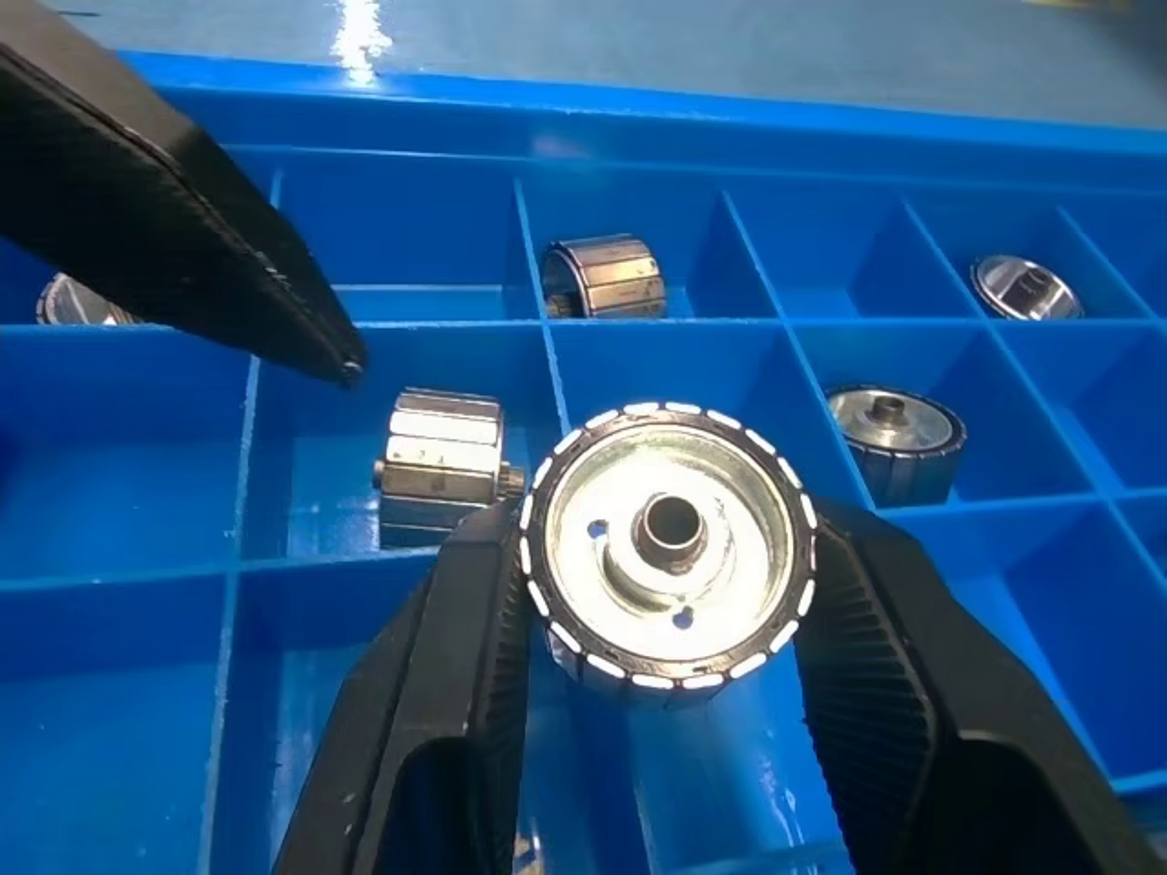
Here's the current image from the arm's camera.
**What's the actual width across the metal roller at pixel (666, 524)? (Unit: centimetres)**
Probably around 3.5 centimetres.

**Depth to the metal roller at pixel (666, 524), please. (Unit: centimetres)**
Roughly 8.6 centimetres.

